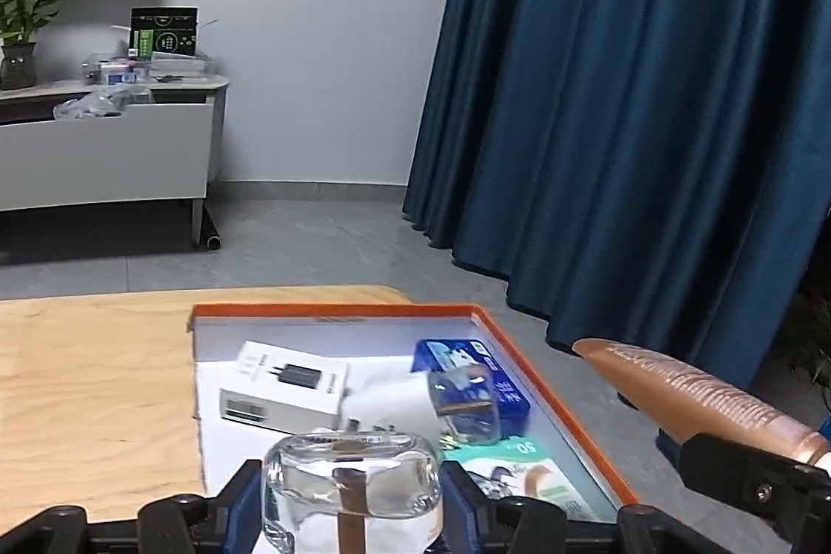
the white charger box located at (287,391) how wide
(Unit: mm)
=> I'd say 77 mm.
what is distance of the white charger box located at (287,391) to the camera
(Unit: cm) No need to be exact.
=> It's about 35 cm away.
